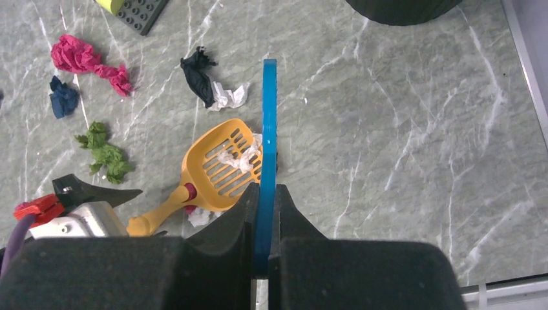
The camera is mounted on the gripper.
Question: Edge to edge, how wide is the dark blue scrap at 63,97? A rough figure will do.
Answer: Roughly 4 centimeters.

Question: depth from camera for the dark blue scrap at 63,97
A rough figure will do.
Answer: 42 centimeters or so.

